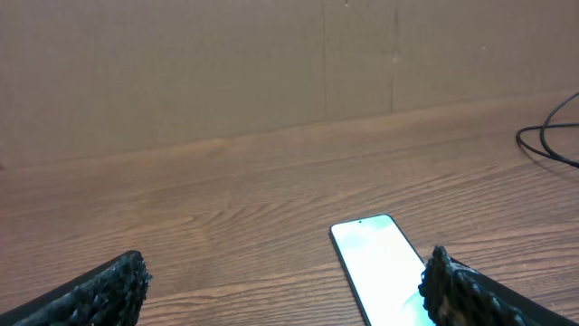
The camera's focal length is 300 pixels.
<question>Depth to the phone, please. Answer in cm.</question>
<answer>About 29.4 cm</answer>
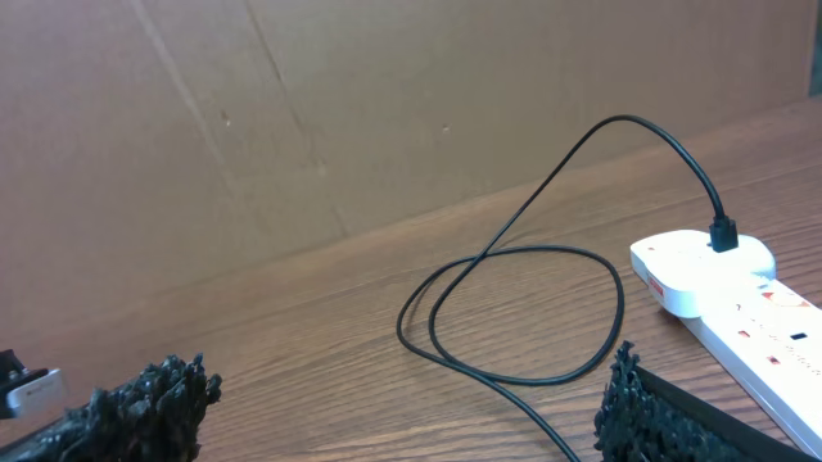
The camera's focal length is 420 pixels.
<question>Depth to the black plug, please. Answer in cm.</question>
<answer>About 26.8 cm</answer>
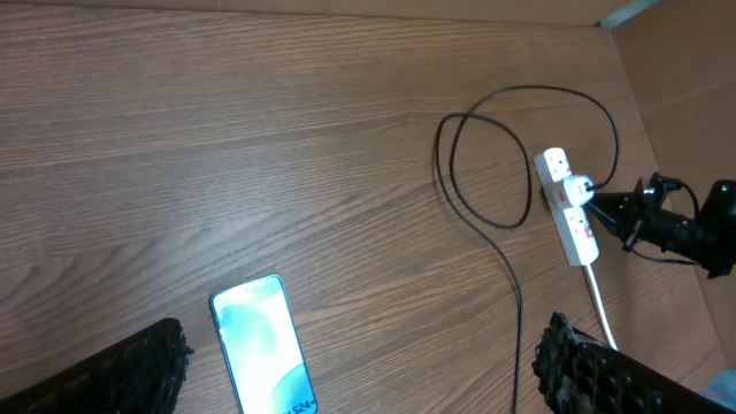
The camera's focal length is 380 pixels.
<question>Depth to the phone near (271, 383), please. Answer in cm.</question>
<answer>About 39.1 cm</answer>
